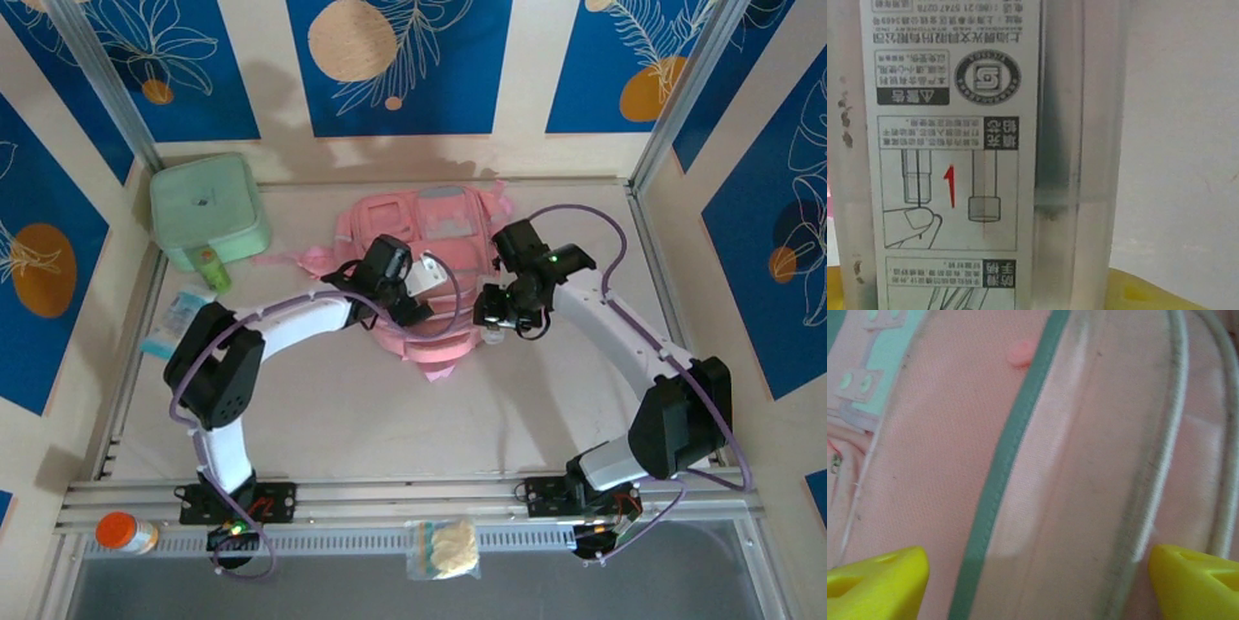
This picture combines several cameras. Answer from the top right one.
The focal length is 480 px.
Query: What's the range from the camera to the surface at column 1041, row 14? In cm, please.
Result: about 6.7 cm
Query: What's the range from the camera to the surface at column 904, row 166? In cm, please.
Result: about 7.0 cm
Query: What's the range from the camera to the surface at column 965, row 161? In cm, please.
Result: about 7.1 cm
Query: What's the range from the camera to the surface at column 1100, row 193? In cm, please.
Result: about 7.8 cm
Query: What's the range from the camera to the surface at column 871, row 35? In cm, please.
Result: about 6.5 cm
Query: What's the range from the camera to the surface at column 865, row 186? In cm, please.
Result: about 7.1 cm
